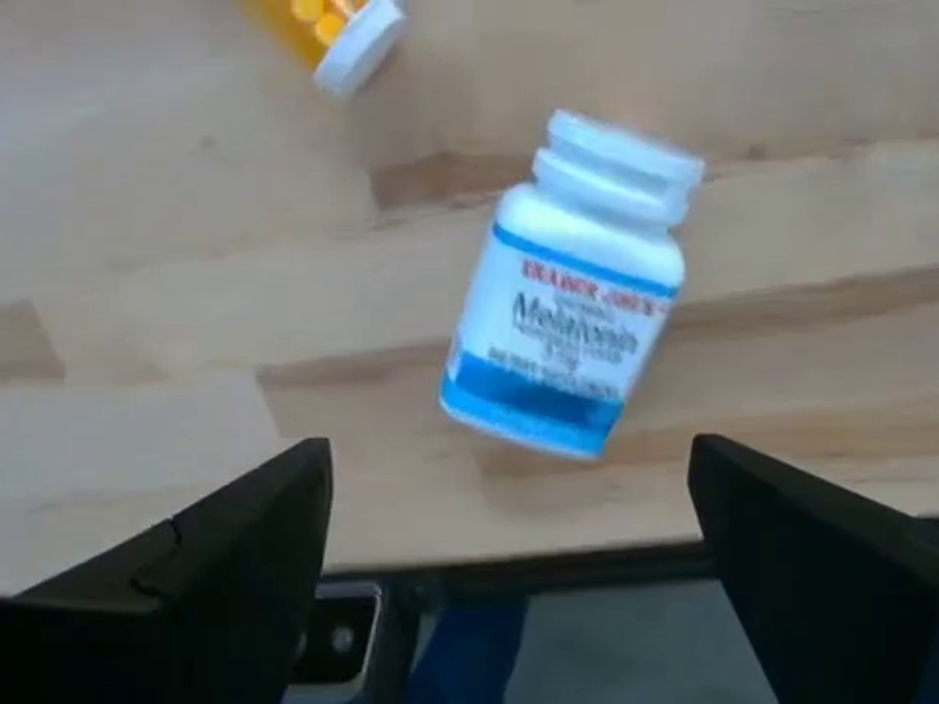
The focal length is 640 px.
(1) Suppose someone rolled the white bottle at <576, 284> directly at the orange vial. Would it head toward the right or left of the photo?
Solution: left
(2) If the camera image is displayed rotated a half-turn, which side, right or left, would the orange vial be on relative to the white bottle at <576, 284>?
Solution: right
